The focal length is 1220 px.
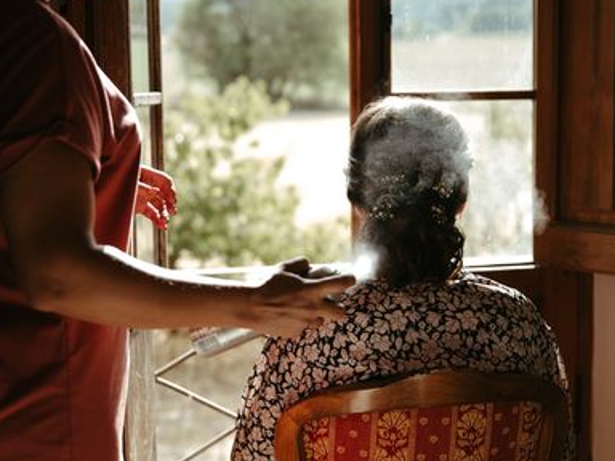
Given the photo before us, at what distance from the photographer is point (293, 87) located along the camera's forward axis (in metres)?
9.10

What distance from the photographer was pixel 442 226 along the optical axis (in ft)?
5.94

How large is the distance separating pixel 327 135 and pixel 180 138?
313 cm

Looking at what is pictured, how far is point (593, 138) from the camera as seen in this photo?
2.53 m

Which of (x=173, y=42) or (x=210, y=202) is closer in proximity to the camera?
(x=210, y=202)

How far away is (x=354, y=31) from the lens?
104 inches

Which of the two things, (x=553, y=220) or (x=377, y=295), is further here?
(x=553, y=220)

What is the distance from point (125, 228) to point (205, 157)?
15.5ft

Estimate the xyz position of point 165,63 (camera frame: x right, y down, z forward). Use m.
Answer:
(-0.92, -1.09, 8.05)

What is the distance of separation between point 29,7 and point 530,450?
36.5 inches

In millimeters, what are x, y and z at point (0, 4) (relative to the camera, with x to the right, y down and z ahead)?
(-300, -222, 1217)

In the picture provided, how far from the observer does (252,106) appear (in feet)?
20.1

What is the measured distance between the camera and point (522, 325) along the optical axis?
1.79 metres

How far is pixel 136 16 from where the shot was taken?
2373 mm

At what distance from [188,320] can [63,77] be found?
26 centimetres

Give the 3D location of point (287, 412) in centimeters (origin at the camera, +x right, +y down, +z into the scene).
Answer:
(-3, 24, 164)

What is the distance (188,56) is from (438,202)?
263 inches

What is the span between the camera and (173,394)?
6.31 meters

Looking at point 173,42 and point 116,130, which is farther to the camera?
point 173,42

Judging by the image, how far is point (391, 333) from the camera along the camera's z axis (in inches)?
68.1

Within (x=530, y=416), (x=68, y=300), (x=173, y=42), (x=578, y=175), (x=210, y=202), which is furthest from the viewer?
(x=173, y=42)

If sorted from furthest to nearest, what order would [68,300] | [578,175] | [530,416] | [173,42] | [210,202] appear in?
1. [173,42]
2. [210,202]
3. [578,175]
4. [530,416]
5. [68,300]

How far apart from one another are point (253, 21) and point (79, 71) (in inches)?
306
